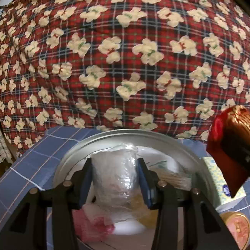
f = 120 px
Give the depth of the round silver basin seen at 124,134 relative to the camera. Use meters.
0.294 meters
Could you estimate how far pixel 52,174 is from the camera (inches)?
8.2 inches
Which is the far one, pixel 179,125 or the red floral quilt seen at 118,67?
pixel 179,125
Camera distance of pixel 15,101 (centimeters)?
38.7 centimeters
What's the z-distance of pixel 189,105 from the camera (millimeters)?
309 millimeters
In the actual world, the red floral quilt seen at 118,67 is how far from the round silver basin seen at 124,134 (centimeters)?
17.3 centimeters
